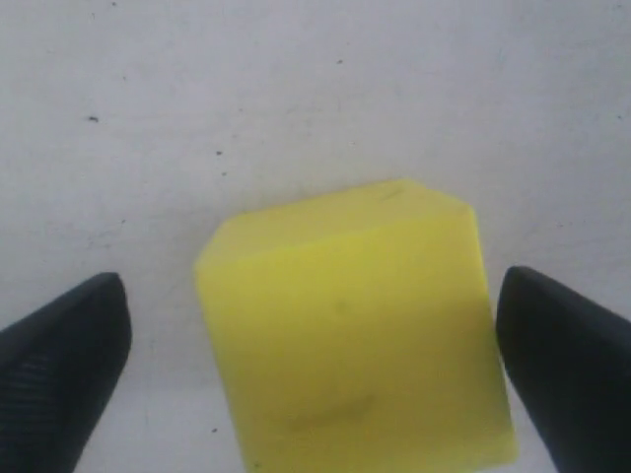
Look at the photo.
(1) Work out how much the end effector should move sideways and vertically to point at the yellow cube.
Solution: right: 0.8 centimetres, up: 1.9 centimetres
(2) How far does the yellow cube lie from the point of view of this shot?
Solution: 9.7 centimetres
